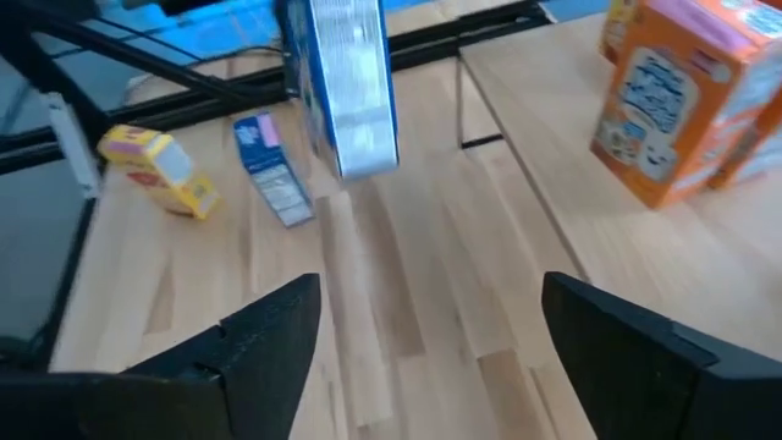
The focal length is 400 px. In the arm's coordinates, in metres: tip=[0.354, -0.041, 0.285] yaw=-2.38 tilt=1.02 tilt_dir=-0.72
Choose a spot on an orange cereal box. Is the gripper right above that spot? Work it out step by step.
Orange cereal box: pixel (755, 157)
Spot straight below the gripper: below the picture
Gap right in the picture ≈ 0.206 m
Gap up in the picture ≈ 0.134 m
Picture right, in the arm's axes = (cos(yaw), sin(yaw)) = (cos(-2.38), sin(-2.38)) = (-0.724, -0.690)
Picture up, in the arm's axes = (-sin(yaw), cos(yaw)) = (0.690, -0.724)
Move = gap right × picture right + gap up × picture up = 0.206 × (-0.724, -0.690) + 0.134 × (0.690, -0.724) = (-0.057, -0.239) m
Target = tip + move = (0.354, -0.041) + (-0.057, -0.239) = (0.297, -0.280) m
Length of the move = √((-0.057)² + (-0.239)²) = 0.246 m
Lined up (within 0.02 m)? 0.246 ≥ 0.02, so no
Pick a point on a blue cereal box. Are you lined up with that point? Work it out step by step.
Blue cereal box: pixel (262, 148)
Spot straight below the gripper: below the picture
Gap right in the picture ≈ -0.176 m
Gap up in the picture ≈ 0.255 m
Picture right, in the arm's axes = (cos(yaw), sin(yaw)) = (cos(-2.38), sin(-2.38)) = (-0.724, -0.690)
Picture up, in the arm's axes = (-sin(yaw), cos(yaw)) = (0.690, -0.724)
Move = gap right × picture right + gap up × picture up = -0.176 × (-0.724, -0.690) + 0.255 × (0.690, -0.724) = (0.303, -0.063) m
Target = tip + move = (0.354, -0.041) + (0.303, -0.063) = (0.657, -0.104) m
Length of the move = √(0.303² + (-0.063)²) = 0.309 m
Lined up (within 0.02 m)? 0.309 ≥ 0.02, so no
